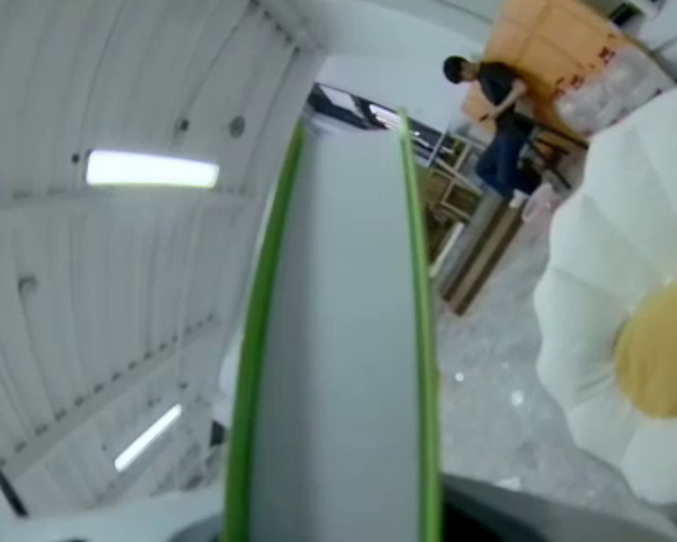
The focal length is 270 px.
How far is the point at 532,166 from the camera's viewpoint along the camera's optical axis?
5.402 feet

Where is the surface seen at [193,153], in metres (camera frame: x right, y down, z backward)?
(-1.247, -1.063, -2.227)

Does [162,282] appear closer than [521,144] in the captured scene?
No

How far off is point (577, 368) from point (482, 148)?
2.659 metres

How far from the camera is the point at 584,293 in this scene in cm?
57.1

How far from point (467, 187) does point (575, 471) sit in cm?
282.8

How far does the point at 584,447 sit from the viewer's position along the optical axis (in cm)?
39.2

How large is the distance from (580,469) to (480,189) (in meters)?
2.792

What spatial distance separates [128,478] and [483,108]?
5.301 meters

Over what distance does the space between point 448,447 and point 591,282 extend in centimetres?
130.8

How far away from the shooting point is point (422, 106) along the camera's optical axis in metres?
2.792

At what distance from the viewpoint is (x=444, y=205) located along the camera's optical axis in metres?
2.890

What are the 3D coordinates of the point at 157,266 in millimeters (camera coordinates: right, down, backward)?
(-1720, -110, -2370)

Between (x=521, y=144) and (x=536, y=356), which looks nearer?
(x=536, y=356)

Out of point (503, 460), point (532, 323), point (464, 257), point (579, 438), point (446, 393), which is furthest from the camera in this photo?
point (464, 257)

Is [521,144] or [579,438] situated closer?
[579,438]

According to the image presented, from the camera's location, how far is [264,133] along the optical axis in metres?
2.974

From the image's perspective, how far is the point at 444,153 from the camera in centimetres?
292.3

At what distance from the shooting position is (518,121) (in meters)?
1.448

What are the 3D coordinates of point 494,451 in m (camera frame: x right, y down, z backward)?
(0.732, 0.803, -0.941)

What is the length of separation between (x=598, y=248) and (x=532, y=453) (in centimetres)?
79.2

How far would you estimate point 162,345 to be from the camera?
9.278ft

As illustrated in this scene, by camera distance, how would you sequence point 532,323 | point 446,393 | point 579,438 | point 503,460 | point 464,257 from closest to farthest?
point 579,438, point 503,460, point 532,323, point 446,393, point 464,257
